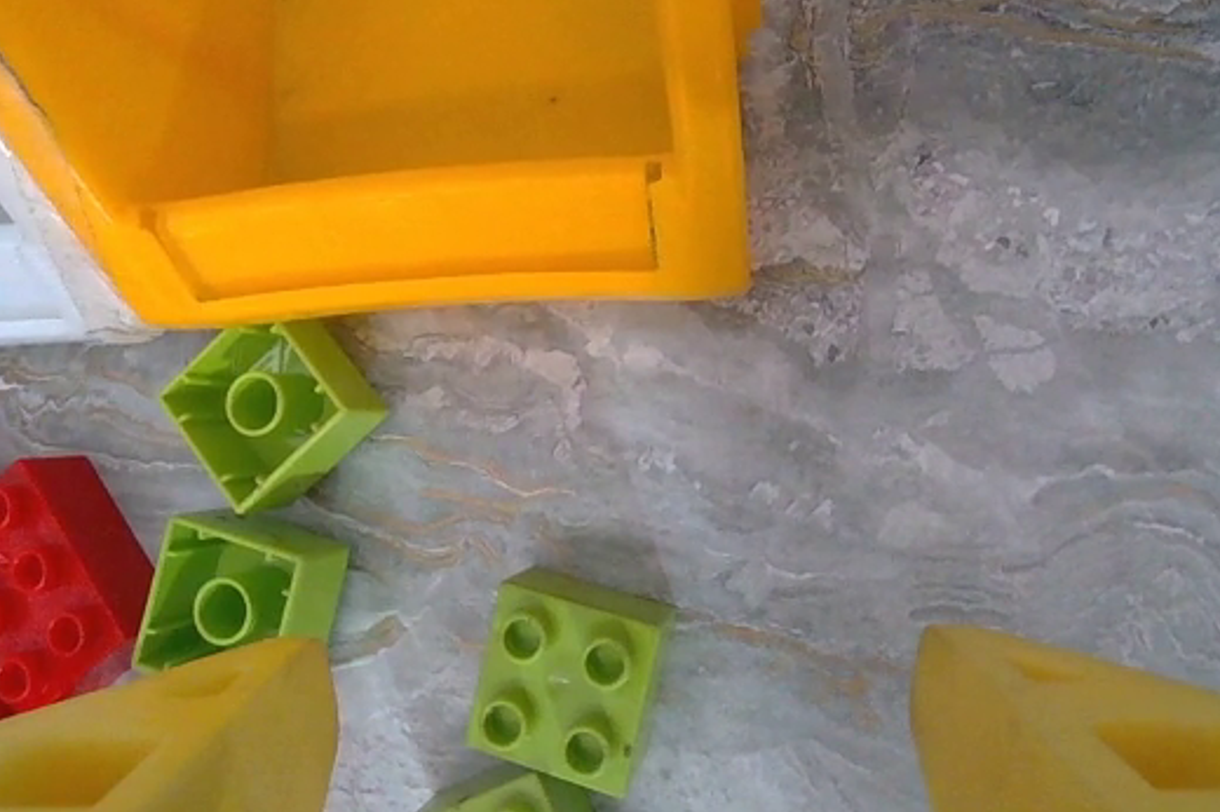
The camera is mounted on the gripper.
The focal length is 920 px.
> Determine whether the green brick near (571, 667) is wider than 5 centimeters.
No
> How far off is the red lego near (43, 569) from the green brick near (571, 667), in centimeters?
11.5 centimeters
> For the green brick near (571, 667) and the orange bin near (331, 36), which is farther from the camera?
The orange bin
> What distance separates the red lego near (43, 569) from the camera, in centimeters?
19.1 centimeters
